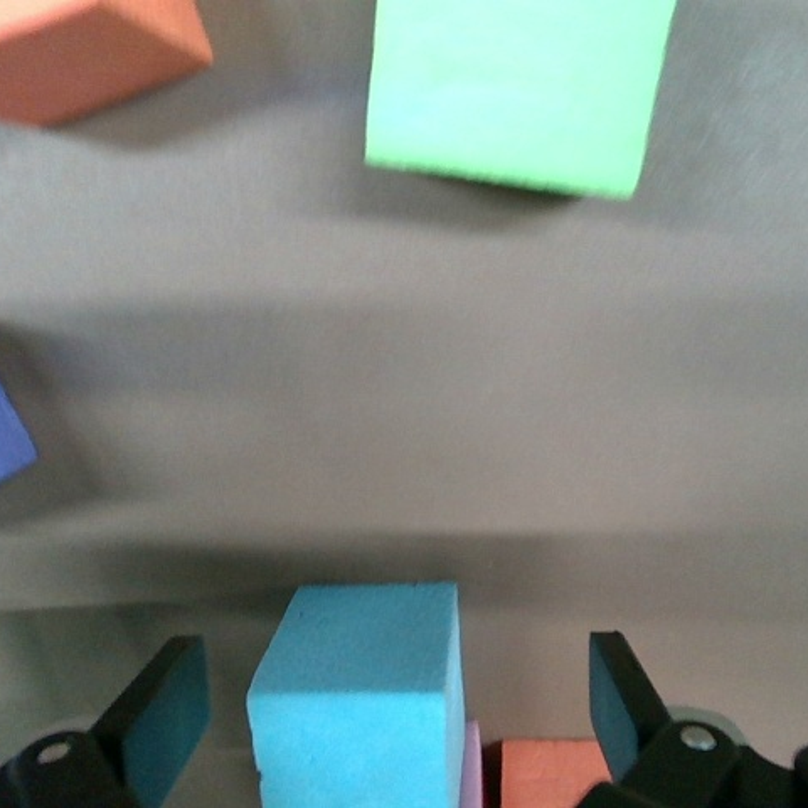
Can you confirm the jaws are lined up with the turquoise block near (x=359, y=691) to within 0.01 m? nope
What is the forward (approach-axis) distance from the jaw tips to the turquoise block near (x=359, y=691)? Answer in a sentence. Ignoring sideways offset, the turquoise block near (x=359, y=691) is ahead of the fingertips along the approach axis by 13 mm.
